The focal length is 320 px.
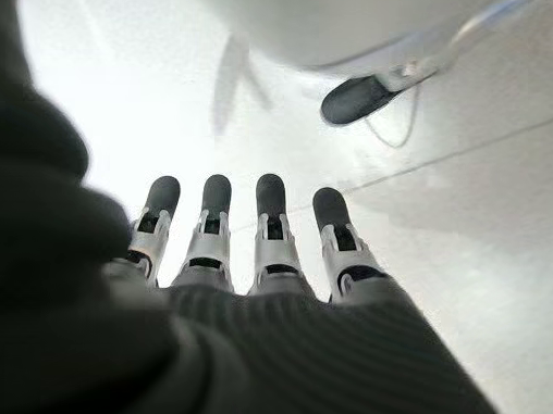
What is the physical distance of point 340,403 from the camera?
5.5 cm

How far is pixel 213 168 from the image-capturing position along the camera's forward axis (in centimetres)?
62.2

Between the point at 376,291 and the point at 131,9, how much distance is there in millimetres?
702

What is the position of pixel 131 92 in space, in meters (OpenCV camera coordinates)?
(-0.296, -0.234, 0.615)

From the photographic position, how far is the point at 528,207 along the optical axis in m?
0.537

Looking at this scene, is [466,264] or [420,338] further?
[466,264]

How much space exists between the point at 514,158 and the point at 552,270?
17.7 cm

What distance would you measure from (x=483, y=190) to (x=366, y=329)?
1.822 feet

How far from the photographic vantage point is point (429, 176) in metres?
0.549

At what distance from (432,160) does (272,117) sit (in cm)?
26.0

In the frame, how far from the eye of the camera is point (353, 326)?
6.8 cm

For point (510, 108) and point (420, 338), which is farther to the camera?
point (510, 108)

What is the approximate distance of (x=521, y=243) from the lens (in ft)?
1.802

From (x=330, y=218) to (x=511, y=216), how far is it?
0.539 metres

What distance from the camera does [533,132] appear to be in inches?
20.30

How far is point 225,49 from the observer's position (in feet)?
1.850

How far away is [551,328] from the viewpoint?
0.571 m

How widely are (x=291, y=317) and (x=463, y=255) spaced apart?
0.579 meters

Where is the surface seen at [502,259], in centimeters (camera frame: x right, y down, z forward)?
(33.8, 7.8, 55.9)

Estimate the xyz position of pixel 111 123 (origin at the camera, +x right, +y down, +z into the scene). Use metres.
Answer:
(-0.351, -0.179, 0.639)

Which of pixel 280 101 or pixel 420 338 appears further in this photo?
pixel 280 101
